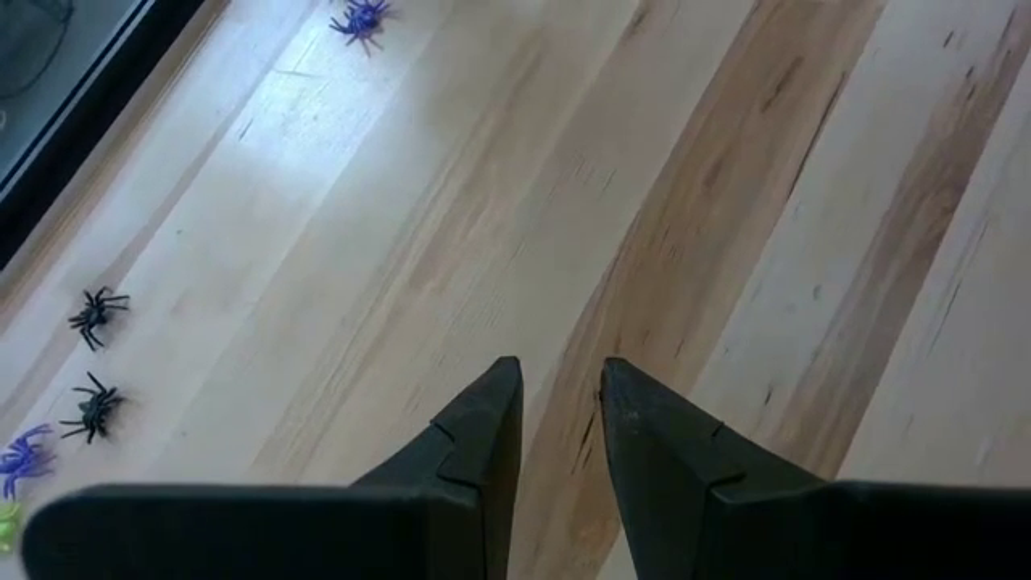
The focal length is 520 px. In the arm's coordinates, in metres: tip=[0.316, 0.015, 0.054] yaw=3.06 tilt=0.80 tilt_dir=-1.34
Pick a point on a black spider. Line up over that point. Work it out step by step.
Black spider: at (91, 319)
Where the gripper would land: (612, 429)
Error right in the picture ≈ -0.256 m
Error up in the picture ≈ 0.064 m
Picture right, in the arm's axes = (cos(yaw), sin(yaw)) = (cos(3.06), sin(3.06)) = (-0.997, 0.082)
Picture up, in the arm's axes = (-sin(yaw), cos(yaw)) = (-0.082, -0.997)
Move = error right · picture right + error up · picture up = -0.256 · (-0.997, 0.082) + 0.064 · (-0.082, -0.997) = (0.250, -0.085) m
Target = tip + move = (0.316, 0.015) + (0.250, -0.085) = (0.566, -0.070) m
Distance to move = √(0.250² + (-0.085)²) = 0.264 m
Lined up before moving (within 0.02 m)? 0.264 ≥ 0.02, so no
